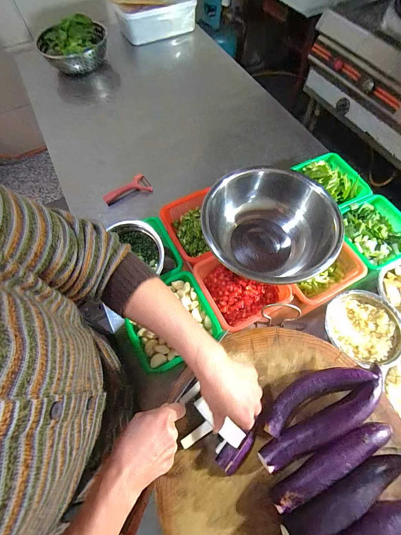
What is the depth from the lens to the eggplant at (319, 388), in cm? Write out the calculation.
Edge pixels: (263, 430), (376, 366)
Physical span parallel to the image plane ≈ 21.9 cm
Apparent span = sqrt((376 - 263)^2 + (430 - 366)^2) = 130 px
Focal length ≈ 250 px
Depth = focal length * physical span / apparent span = 250 * 21.9 / 130 = 42.1 cm
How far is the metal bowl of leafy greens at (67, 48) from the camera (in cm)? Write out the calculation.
Edge pixels: (35, 44), (106, 44)
Physical span parallel to the image plane ≈ 27.0 cm
Apparent span = 106 - 35 = 71 px
Depth = focal length * physical span / apparent span = 250 * 27.0 / 71 = 95.1 cm
